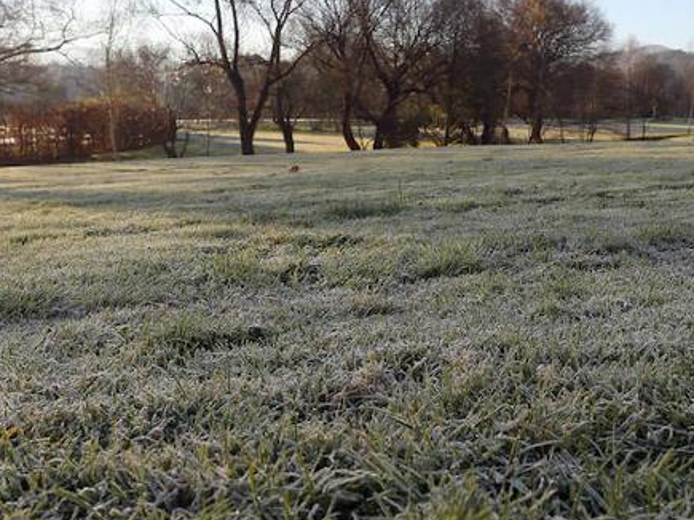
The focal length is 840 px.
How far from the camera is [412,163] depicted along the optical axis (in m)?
13.8

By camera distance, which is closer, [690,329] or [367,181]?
[690,329]

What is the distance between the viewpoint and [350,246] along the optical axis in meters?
4.39

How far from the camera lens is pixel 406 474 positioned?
153 centimetres

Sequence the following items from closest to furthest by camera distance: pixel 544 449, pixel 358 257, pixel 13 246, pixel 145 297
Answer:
pixel 544 449, pixel 145 297, pixel 358 257, pixel 13 246

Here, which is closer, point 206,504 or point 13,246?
point 206,504

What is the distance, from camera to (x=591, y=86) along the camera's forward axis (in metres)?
39.9

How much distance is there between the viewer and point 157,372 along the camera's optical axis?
7.35 ft

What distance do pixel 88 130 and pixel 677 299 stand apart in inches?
1226

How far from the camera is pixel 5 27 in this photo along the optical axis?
26.1 meters

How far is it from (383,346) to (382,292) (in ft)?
2.89

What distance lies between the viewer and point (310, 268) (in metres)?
3.74

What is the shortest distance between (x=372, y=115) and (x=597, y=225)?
109 feet

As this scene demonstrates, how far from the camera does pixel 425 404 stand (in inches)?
72.7

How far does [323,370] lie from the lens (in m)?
2.14

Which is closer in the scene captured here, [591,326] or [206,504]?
[206,504]

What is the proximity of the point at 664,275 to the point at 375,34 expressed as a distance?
33148 millimetres

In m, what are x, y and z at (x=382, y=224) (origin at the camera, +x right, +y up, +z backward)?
(0.24, 0.22, -5.20)

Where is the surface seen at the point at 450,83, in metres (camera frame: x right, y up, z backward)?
(4.66, 7.63, -35.98)

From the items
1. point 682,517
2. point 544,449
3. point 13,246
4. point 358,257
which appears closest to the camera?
point 682,517

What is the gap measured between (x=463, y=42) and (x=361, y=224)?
32061 millimetres

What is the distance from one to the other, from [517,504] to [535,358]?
0.81m

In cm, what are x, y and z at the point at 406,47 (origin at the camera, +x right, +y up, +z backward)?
(266, 901, -3532)
